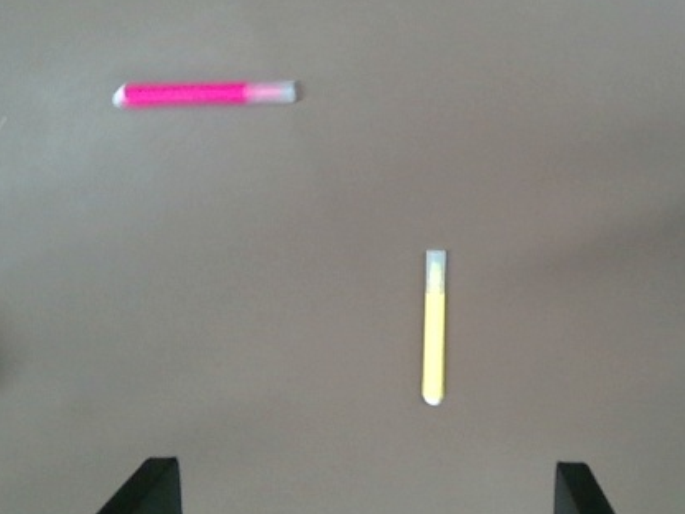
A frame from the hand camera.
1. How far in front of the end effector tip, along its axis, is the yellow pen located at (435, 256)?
34.9 centimetres
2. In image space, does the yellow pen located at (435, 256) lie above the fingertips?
Yes
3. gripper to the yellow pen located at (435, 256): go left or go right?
Right
